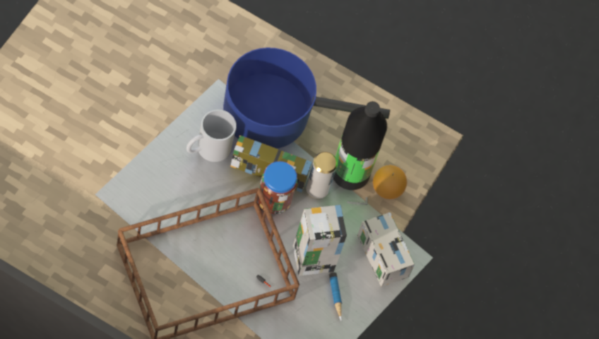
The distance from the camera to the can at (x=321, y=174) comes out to 14.5 feet.
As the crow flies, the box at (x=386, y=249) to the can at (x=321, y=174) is 0.7 feet.
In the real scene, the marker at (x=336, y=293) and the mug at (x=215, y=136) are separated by 1.5 feet, point to point.
